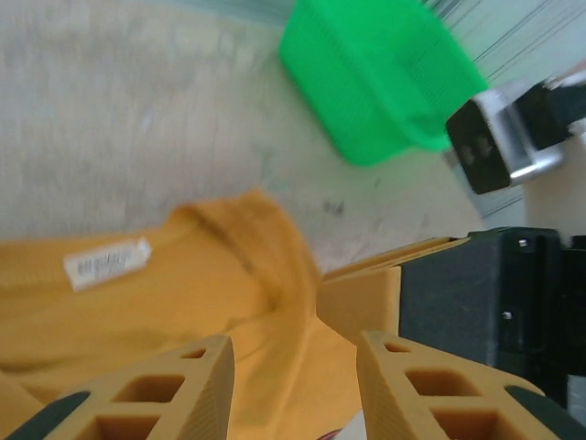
Keeping the orange cloth located at x=231, y=269 where it is, which way must the small white tag be moved to reach it, right or left? -> right
Is the small white tag over 2 inches wide? Write 1 for yes and 0 for no. -> 0
